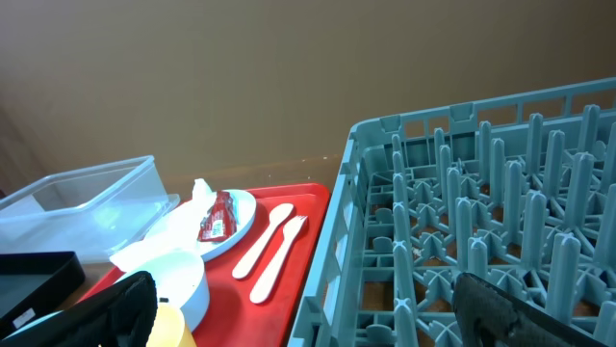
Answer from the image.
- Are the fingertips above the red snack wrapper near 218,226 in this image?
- No.
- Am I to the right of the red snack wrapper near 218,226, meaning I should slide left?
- yes
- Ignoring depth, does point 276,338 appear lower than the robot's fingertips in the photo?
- Yes.
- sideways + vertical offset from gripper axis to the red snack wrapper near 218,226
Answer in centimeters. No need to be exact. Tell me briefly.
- Go 13 cm to the left and 19 cm down.
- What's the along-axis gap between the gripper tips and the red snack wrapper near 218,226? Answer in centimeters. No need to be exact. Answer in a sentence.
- The red snack wrapper near 218,226 lies ahead of the gripper tips, along the gripper axis, by 31 cm.
